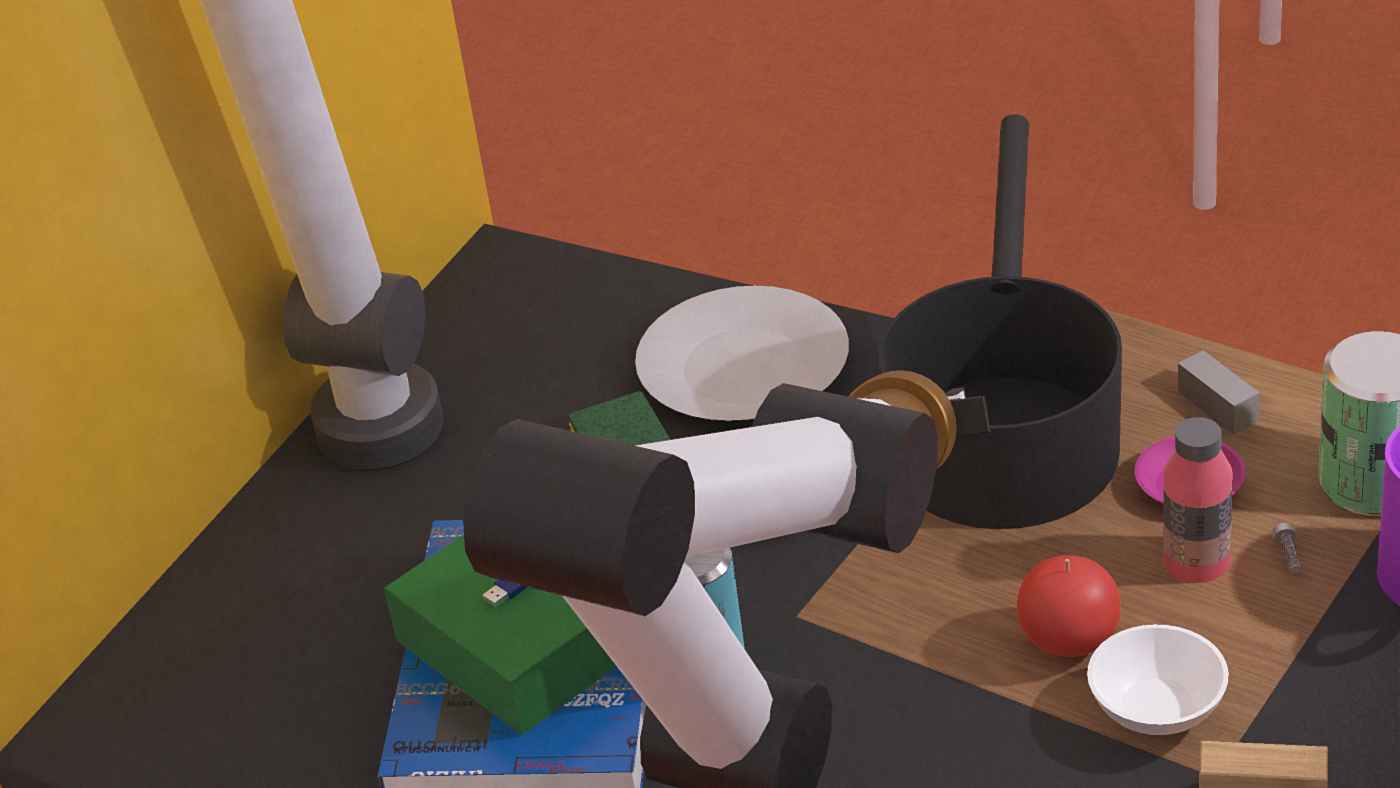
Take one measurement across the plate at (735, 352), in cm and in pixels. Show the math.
Actual size ≈ 15.9 cm
Endpoints: (646, 388), (834, 313)
Apparent size = √((834 − 646)² + (388 − 313)²) = 202 px
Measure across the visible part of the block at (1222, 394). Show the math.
Actual size ≈ 7.0 cm
Endpoints: (1180, 362), (1257, 421)
Apparent size = √((1257 − 1180)² + (421 − 362)²) = 97 px
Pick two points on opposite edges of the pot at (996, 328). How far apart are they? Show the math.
Actual size ≈ 15.8 cm
Endpoints: (880, 368), (1089, 298)
Apparent size = √((1089 − 880)² + (368 − 298)²) = 220 px
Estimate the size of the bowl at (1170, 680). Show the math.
Actual size ≈ 8.8 cm
Endpoints: (1088, 680), (1227, 680)
Apparent size = 1227 − 1088 = 139 px
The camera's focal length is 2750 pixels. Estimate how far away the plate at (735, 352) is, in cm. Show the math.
Distance = focal length × actual size / apparent size = 2750 × 15.9 / 202 = 216.5 cm
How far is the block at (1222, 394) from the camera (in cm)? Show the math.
Distance = focal length × actual size / apparent size = 2750 × 7.0 / 97 = 198.5 cm
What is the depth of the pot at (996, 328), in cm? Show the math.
Distance = focal length × actual size / apparent size = 2750 × 15.8 / 220 = 197.5 cm
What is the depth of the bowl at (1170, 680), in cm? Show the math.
Distance = focal length × actual size / apparent size = 2750 × 8.8 / 139 = 174.1 cm
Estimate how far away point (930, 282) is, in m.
3.324
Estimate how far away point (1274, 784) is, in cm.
167.8
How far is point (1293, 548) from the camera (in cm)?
186.6
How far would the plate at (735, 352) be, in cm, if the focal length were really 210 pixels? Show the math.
Distance = focal length × actual size / apparent size = 210 × 15.9 / 202 = 16.5 cm
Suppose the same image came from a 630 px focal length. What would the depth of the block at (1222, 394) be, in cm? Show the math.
Distance = focal length × actual size / apparent size = 630 × 7.0 / 97 = 45.5 cm
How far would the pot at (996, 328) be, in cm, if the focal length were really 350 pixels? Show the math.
Distance = focal length × actual size / apparent size = 350 × 15.8 / 220 = 25.1 cm
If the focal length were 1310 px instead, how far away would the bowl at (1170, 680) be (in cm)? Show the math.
Distance = focal length × actual size / apparent size = 1310 × 8.8 / 139 = 82.9 cm
